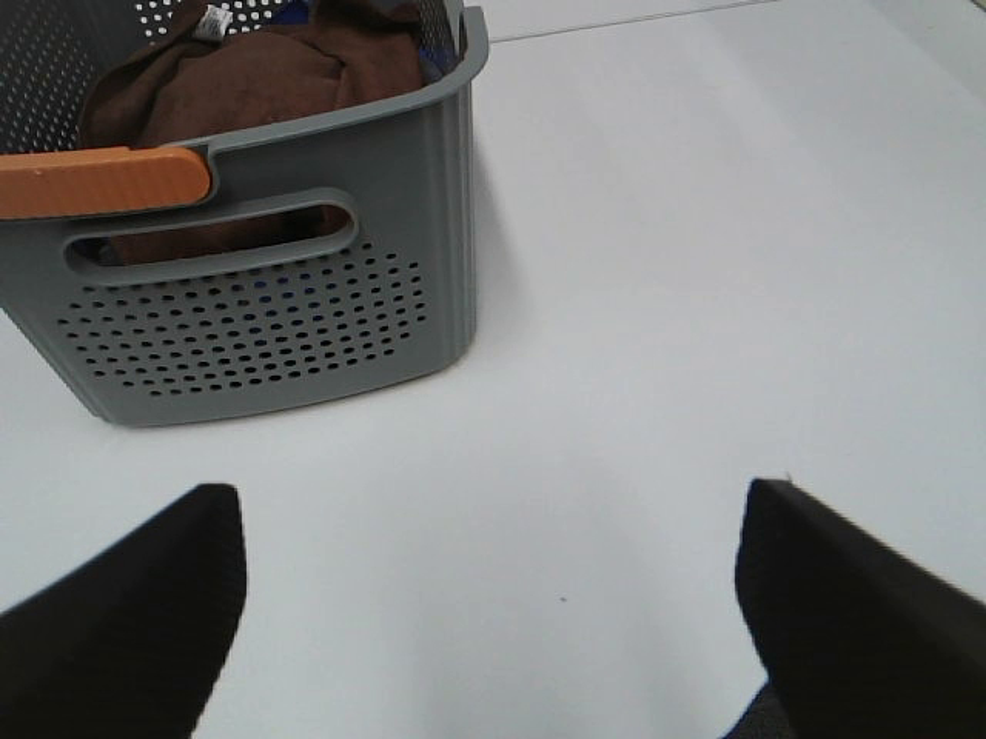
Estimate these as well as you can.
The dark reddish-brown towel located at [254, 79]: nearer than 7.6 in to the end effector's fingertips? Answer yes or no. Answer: No.
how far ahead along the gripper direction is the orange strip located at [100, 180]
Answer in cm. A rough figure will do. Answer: 18 cm.
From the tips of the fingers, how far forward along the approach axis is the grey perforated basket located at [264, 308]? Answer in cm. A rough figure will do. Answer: 24 cm.
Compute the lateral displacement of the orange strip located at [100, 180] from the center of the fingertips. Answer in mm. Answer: 139 mm to the left.
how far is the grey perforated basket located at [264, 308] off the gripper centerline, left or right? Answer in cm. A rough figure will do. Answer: 10 cm to the left.
